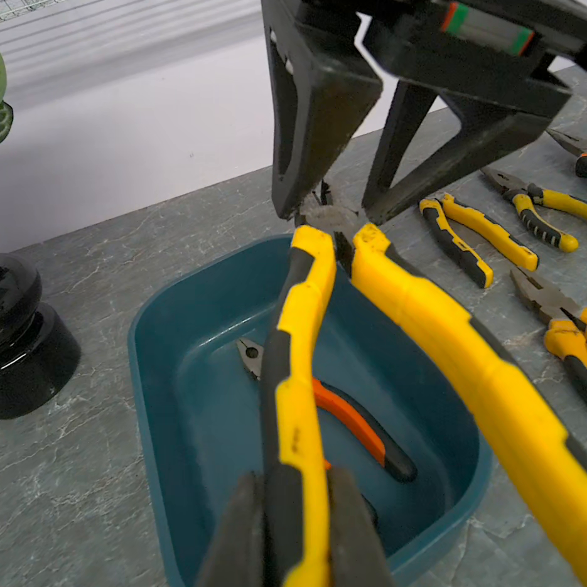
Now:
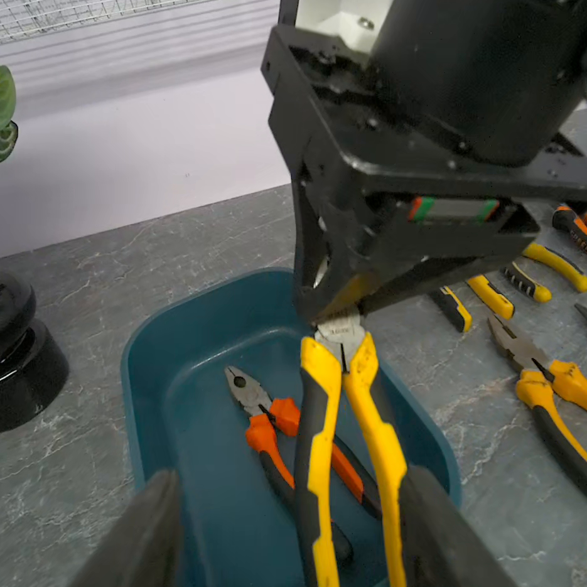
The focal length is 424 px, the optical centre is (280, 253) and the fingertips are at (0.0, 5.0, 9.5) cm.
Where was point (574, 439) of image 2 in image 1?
out of view
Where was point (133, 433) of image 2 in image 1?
[142, 408]
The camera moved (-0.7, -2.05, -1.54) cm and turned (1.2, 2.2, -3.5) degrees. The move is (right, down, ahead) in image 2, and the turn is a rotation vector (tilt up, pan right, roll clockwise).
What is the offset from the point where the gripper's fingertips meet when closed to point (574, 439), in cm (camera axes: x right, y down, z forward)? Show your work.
Same point in image 1: out of view, so can't triangulate
Depth by eye ≈ 27.3 cm
Right of the camera ≈ 18.9 cm
Down from the camera ≈ 11.2 cm
From the fingertips = (right, down, depth) − fingertips = (18.9, 11.2, 27.3) − (0.0, 5.0, 9.5) = (18.9, 6.2, 17.8) cm
Between the fingers? no
